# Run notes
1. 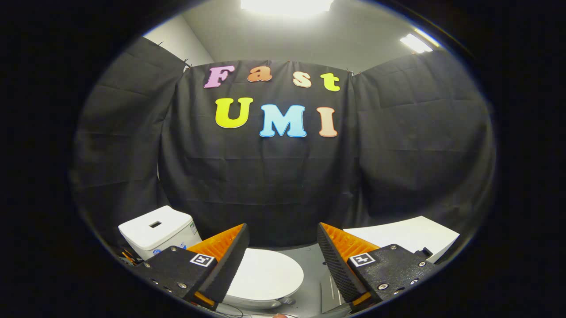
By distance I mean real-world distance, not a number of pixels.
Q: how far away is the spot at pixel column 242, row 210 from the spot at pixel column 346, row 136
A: About 108.0 cm.
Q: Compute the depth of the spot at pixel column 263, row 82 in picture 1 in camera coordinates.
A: About 110.4 cm.
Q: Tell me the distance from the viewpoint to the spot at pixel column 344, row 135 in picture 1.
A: About 114.8 cm.
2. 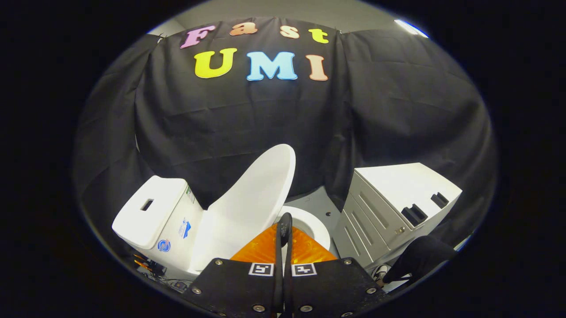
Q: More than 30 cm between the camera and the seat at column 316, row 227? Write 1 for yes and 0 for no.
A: 1
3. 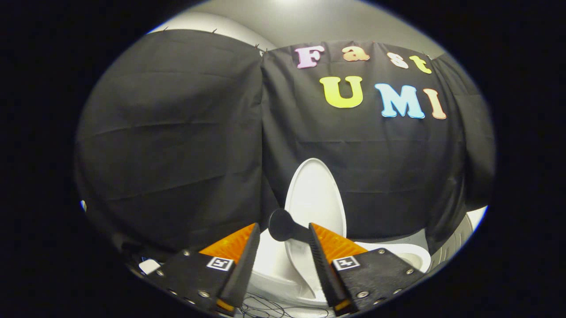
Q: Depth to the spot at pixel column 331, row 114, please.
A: About 93.1 cm.
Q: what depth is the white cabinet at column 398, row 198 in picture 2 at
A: About 31.5 cm.
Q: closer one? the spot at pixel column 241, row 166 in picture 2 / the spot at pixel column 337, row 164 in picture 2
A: The spot at pixel column 241, row 166 in picture 2.
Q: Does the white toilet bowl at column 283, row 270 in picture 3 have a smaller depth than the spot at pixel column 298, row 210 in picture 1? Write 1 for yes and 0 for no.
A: 1
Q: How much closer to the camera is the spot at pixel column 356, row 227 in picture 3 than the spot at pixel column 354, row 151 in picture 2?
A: 15.0 cm.
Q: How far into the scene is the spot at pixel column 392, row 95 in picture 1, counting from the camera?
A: About 77.7 cm.
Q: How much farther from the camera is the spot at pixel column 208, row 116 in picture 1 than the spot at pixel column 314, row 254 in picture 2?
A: 92.7 cm.
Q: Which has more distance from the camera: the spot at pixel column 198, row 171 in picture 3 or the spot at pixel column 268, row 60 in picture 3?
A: The spot at pixel column 268, row 60 in picture 3.
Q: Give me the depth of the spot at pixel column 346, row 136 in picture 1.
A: About 113.8 cm.
